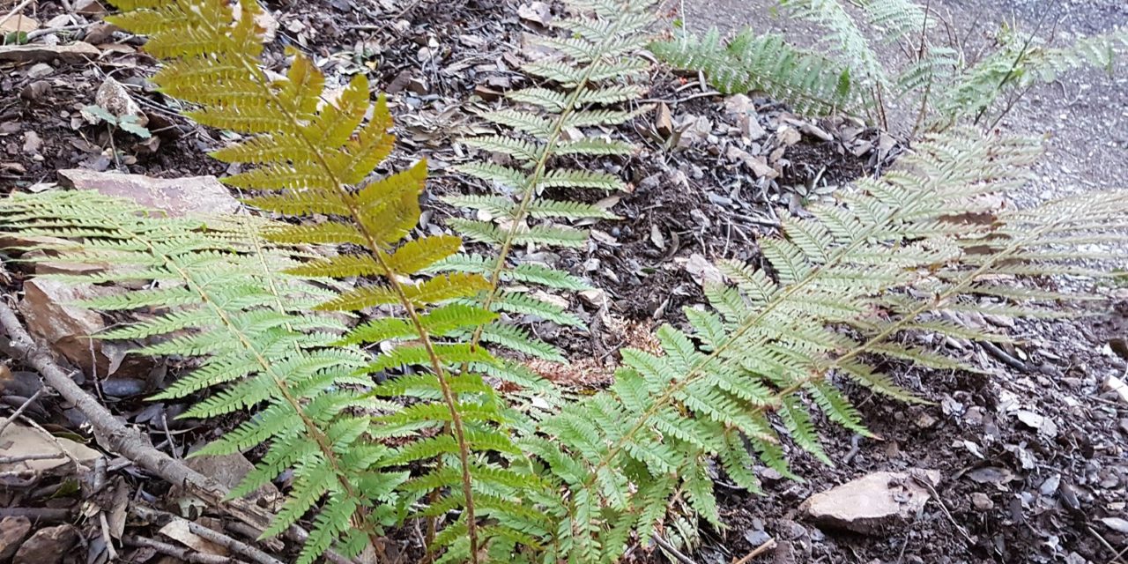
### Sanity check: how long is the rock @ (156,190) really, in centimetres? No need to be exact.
17

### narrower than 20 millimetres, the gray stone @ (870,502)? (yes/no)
No.

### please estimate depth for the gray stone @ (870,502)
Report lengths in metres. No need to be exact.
0.88

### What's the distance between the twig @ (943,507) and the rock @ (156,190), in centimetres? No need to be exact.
77

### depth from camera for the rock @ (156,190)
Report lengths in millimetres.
944

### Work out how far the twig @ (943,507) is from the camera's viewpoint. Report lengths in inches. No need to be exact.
35

